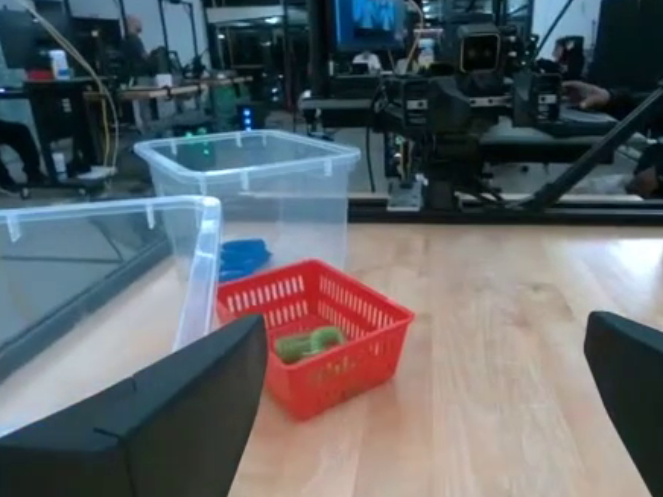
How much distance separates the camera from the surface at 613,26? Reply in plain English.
Close to 360.0 cm.
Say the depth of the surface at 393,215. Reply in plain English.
I'd estimate 73.5 cm.
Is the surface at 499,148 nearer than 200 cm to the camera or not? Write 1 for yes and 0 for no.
1
